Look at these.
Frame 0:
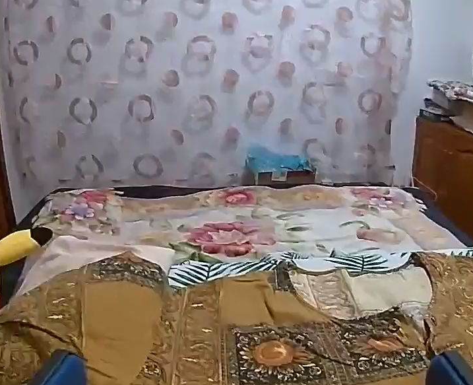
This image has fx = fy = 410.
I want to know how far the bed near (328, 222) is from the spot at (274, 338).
They're about 1.01 meters apart.
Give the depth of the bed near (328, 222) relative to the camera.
Roughly 1.32 meters.
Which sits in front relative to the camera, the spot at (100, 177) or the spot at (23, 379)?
The spot at (23, 379), I think.
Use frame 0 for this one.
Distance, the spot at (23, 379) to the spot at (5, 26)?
They're about 2.18 meters apart.
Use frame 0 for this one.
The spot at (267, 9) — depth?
Roughly 2.01 meters from the viewpoint.
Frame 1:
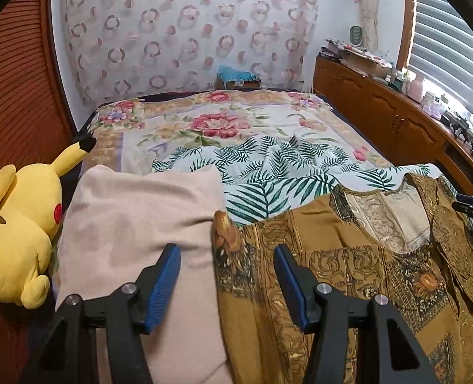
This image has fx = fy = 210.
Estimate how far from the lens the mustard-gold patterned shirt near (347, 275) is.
About 0.15 meters.
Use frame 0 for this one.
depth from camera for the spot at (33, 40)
The depth is 1.88 meters.
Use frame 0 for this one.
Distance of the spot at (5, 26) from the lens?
1.82 meters.
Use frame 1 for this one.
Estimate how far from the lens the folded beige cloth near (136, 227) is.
Maybe 0.13 meters.
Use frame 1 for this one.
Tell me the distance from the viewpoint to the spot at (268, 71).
It's about 1.69 meters away.
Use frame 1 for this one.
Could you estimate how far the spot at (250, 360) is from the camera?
0.09 meters.
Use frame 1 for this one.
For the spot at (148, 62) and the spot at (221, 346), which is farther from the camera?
The spot at (148, 62), by depth.
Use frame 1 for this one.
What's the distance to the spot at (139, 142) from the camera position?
The camera is 0.75 meters from the spot at (139, 142).
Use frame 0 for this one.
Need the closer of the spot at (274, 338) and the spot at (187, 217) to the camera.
The spot at (274, 338) is closest.
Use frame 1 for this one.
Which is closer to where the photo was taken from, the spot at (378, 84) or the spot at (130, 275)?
It looks like the spot at (130, 275) is nearer.
